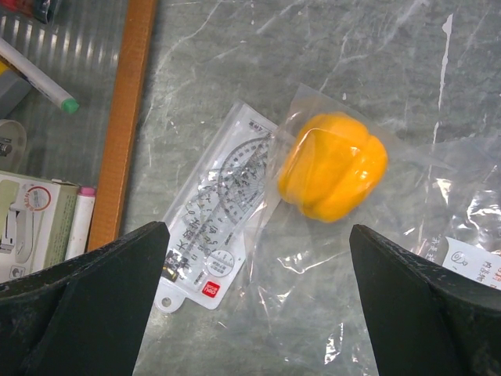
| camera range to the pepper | 255mm |
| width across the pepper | 71mm |
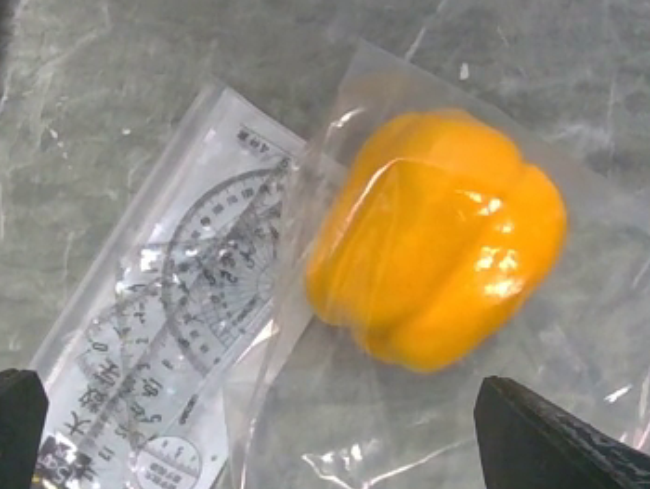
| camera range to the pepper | 254mm |
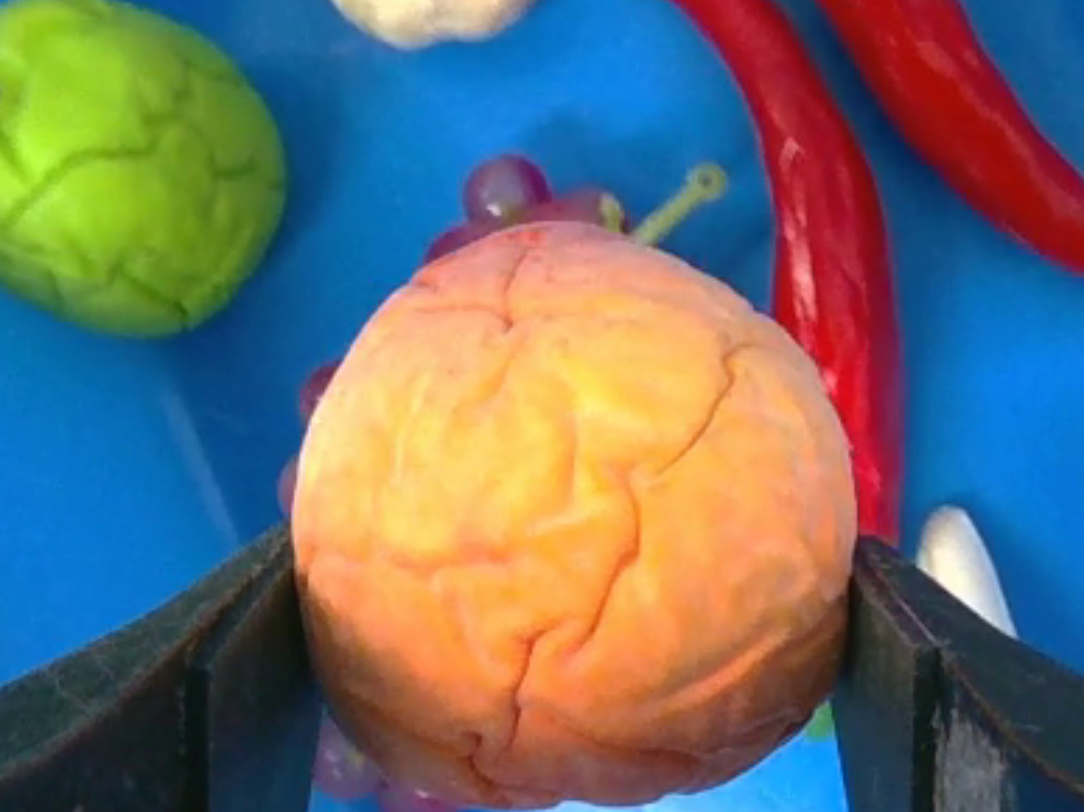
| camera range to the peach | 115mm |
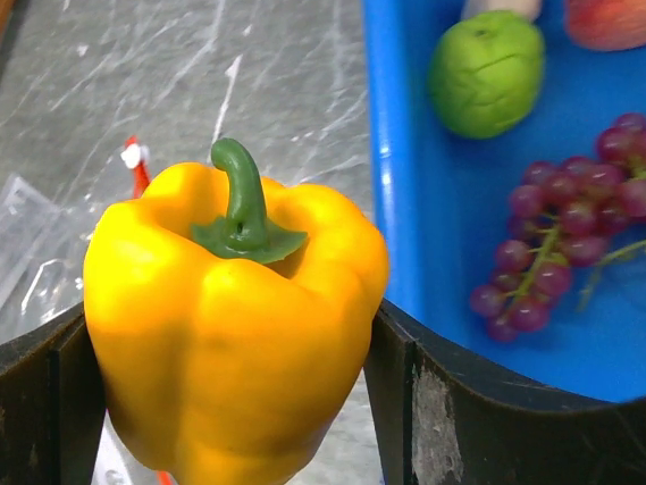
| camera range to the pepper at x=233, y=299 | 97mm |
